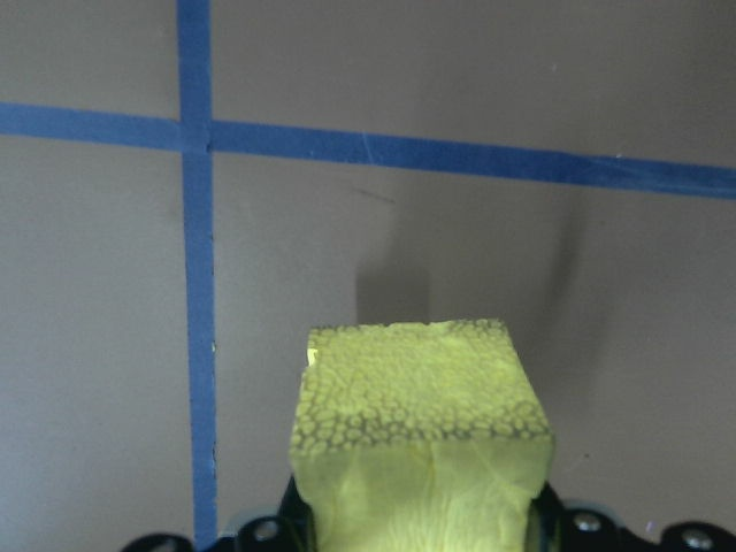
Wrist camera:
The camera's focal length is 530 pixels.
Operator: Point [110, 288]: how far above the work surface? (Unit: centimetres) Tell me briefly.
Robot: Measured up from the work surface, point [110, 288] is at 0.0 cm.
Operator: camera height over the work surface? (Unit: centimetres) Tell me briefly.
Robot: The camera is 17.2 cm above the work surface.
